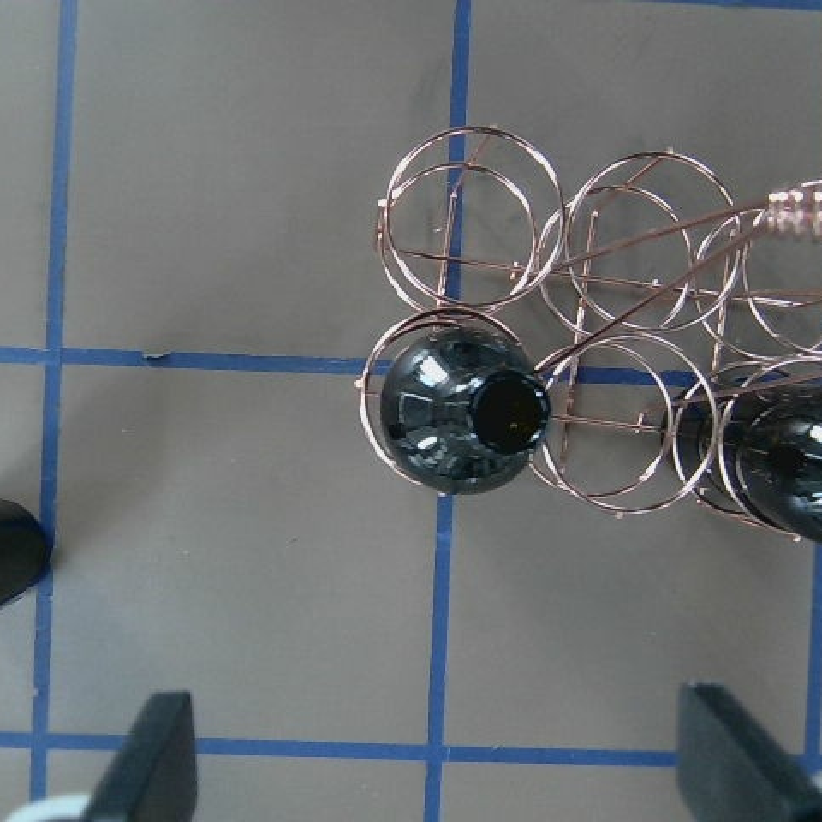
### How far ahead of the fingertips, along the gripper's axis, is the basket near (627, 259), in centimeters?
33.9 centimeters

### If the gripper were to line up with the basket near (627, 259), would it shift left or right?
right

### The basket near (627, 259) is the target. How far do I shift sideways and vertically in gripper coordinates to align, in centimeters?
right by 14.4 centimeters; up by 12.1 centimeters

